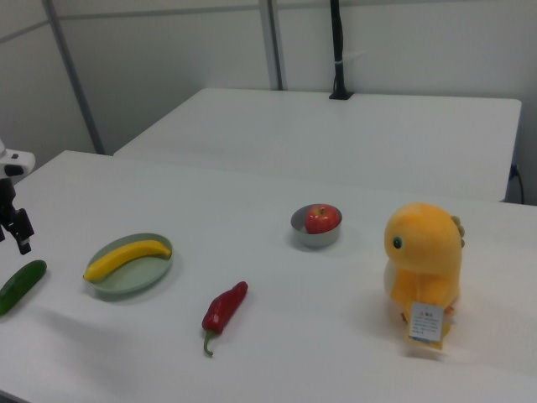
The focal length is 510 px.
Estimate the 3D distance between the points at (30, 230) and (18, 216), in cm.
4.1
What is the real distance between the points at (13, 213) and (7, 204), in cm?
2.9
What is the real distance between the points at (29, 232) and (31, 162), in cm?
14.3
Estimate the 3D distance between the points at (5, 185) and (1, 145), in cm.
7.8
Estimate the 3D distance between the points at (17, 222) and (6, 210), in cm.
3.7
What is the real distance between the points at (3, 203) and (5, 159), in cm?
9.1
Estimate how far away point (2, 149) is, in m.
0.986
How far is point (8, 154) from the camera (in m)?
0.994
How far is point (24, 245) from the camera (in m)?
1.044
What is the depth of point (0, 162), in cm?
96.3
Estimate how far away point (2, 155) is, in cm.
97.8
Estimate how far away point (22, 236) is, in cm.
101.5
